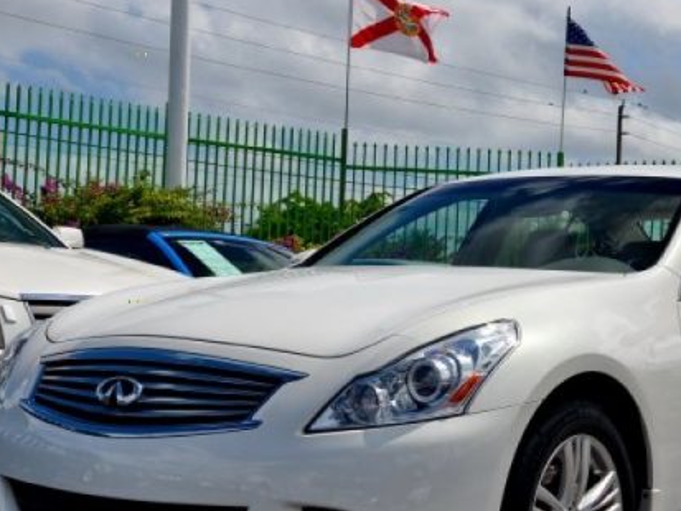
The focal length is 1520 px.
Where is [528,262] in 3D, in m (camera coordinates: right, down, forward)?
(0.66, 0.03, 5.31)

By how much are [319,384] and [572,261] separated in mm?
1508

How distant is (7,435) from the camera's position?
4.51 meters

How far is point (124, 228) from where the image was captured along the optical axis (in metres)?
10.5

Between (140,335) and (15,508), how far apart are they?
2.01ft

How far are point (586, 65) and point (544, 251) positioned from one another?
1881 centimetres

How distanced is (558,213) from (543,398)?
58.6 inches

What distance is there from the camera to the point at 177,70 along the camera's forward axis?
19.1 meters

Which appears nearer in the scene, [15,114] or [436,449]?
[436,449]

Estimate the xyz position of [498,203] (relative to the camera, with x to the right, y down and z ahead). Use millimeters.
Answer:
(603, -198, 5780)

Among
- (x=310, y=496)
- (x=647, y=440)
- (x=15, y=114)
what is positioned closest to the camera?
(x=310, y=496)

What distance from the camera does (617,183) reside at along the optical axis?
568 cm

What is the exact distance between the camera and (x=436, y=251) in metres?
5.64

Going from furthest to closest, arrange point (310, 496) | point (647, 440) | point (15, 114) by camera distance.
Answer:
point (15, 114) → point (647, 440) → point (310, 496)

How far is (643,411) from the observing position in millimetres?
4616

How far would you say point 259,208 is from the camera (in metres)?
17.3

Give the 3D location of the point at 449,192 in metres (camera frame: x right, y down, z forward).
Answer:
(0.43, -0.25, 6.06)

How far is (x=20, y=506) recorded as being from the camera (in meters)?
4.48

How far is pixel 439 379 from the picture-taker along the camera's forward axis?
4.06 m

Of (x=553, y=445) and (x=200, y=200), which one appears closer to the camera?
(x=553, y=445)

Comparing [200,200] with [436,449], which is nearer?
[436,449]

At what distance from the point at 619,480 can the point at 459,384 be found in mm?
765

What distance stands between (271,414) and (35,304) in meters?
3.24
